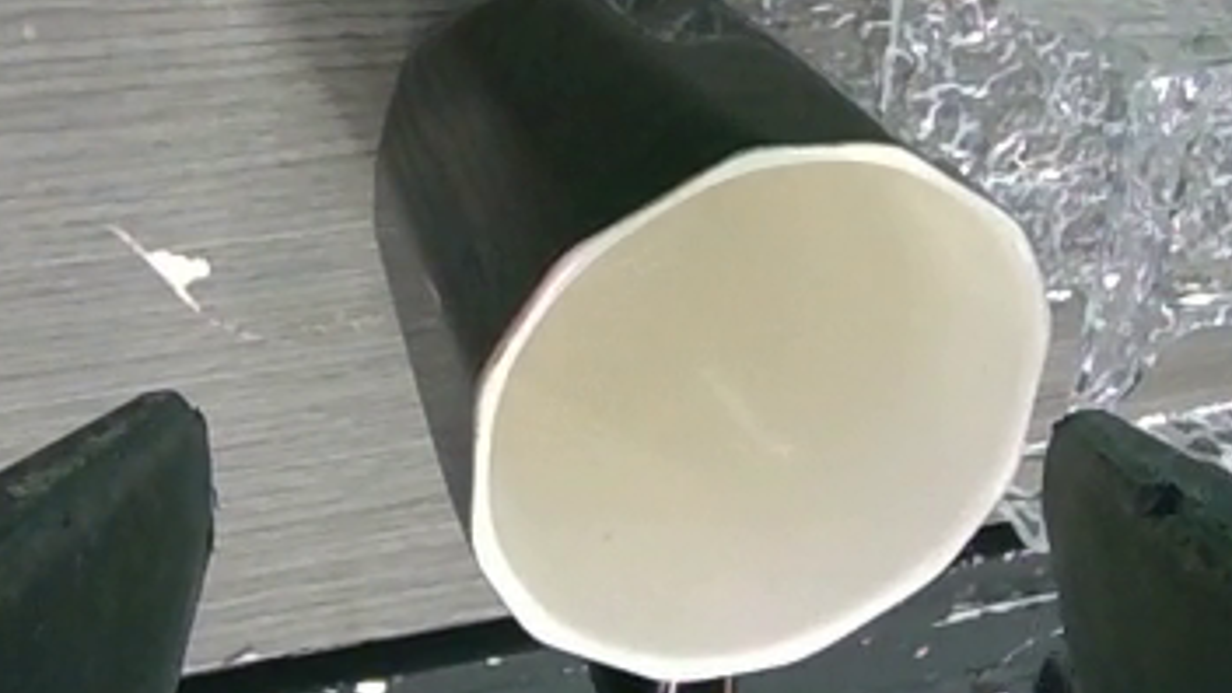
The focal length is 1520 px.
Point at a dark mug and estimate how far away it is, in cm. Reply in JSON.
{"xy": [726, 306], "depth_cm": 21.4}
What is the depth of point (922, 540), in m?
0.222
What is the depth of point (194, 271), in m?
0.289
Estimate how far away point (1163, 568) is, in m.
0.115
